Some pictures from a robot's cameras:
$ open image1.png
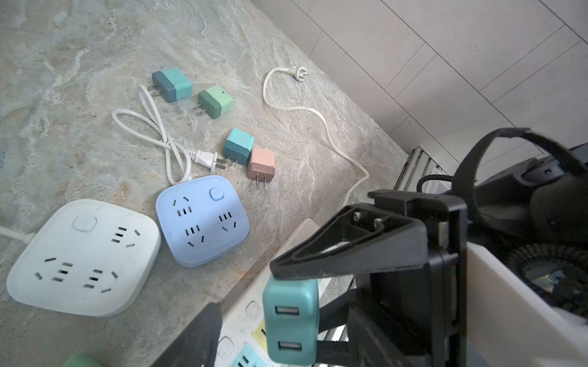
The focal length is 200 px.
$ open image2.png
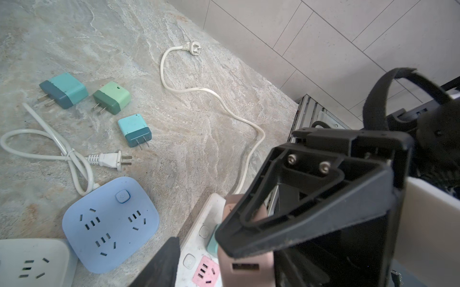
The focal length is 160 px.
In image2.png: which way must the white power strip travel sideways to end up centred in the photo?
right
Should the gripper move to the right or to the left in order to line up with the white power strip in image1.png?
left
